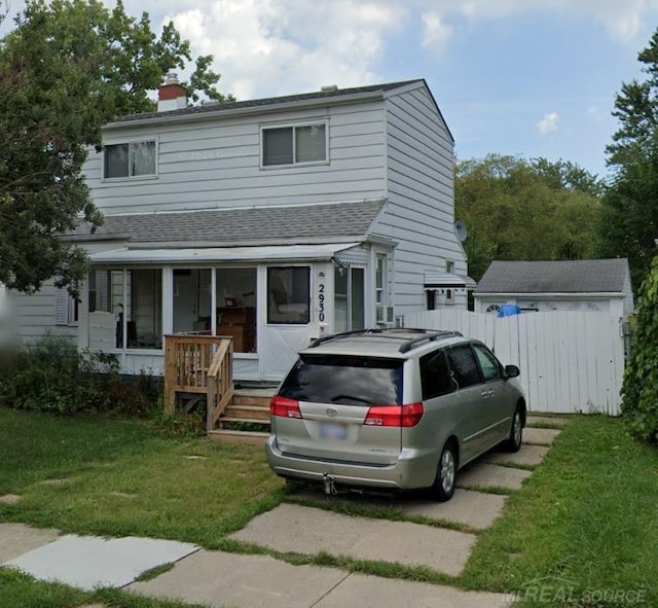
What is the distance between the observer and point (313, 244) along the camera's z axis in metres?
11.9

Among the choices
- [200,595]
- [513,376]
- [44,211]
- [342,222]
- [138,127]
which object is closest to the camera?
[200,595]

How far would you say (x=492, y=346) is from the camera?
40.6 feet

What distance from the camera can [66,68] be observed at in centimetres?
1015

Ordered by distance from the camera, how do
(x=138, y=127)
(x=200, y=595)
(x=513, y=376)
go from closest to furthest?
(x=200, y=595)
(x=513, y=376)
(x=138, y=127)

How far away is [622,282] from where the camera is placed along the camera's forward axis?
24922mm

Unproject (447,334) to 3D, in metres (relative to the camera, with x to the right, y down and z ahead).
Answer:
(1.41, 0.37, 7.75)

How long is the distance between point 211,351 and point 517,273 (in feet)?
66.7

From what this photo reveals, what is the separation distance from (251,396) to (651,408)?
560 cm

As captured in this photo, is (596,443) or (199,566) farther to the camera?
(596,443)

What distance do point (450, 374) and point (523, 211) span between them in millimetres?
38303

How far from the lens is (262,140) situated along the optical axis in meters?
14.3

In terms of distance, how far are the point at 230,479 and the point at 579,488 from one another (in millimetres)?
3706

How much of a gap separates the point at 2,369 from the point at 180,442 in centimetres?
518

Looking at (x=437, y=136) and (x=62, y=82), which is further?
(x=437, y=136)

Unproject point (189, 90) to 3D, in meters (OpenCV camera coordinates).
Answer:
(-7.29, -11.18, 34.00)

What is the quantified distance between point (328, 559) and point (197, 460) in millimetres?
3709

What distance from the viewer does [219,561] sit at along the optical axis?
16.5 feet

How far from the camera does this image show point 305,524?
5.89 metres

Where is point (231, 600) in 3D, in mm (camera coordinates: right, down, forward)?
(-650, 1980, 4348)

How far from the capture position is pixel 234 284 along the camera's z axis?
515 inches

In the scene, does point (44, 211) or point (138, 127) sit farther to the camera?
point (138, 127)

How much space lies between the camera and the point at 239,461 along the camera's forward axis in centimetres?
830
